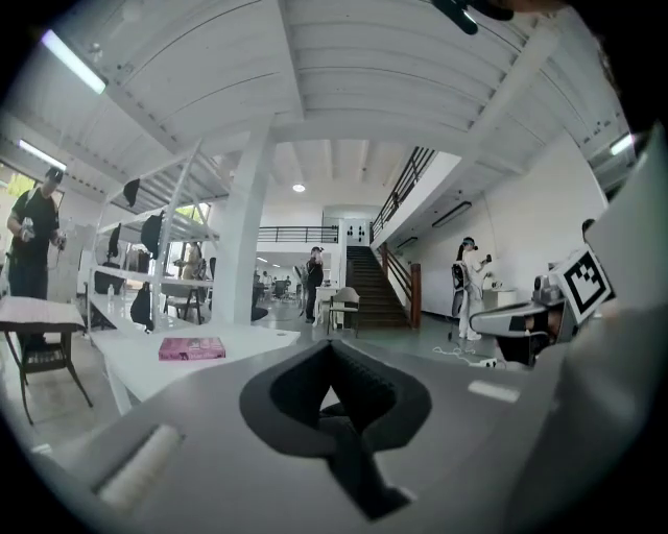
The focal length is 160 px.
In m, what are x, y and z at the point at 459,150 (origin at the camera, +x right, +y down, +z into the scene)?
(1.569, -1.373, 1.326)

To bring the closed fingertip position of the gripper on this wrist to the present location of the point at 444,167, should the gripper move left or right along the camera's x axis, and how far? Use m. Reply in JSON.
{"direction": "right", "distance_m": 1.679}

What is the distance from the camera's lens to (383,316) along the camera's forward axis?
10.963ft

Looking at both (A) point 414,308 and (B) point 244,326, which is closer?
(B) point 244,326

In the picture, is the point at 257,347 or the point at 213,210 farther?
the point at 213,210

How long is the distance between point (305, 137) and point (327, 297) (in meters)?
2.58

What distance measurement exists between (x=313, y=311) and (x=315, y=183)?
21.726 ft

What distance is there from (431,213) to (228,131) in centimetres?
422.0

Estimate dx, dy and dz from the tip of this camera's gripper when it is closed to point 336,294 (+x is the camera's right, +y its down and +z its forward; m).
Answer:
(0.113, 0.519, 2.752)

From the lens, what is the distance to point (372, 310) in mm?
3508

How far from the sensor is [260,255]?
6975 millimetres

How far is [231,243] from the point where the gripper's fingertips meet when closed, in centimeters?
124.0

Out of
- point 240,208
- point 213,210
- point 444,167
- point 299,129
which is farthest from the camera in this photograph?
point 213,210

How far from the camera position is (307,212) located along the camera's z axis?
24.039 feet

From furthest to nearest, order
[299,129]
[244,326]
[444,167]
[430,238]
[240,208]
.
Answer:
1. [430,238]
2. [444,167]
3. [299,129]
4. [240,208]
5. [244,326]

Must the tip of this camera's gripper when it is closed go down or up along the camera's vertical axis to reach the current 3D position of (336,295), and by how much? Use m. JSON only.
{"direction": "down", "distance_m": 0.532}

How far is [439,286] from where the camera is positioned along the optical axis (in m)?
3.84

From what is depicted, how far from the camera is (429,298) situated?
14.152ft

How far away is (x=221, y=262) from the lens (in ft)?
3.46

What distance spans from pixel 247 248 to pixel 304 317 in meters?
2.90

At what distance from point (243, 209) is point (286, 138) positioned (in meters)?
1.04

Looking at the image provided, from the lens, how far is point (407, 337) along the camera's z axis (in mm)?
2294

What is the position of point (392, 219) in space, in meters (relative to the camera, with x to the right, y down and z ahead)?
(1.785, -1.260, 4.190)

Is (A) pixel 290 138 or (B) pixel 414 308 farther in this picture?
(B) pixel 414 308

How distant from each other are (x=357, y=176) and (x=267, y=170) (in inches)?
270.30

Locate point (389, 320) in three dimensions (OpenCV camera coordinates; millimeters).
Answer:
(1277, 1220, 3125)

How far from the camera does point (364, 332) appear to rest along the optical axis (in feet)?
8.73
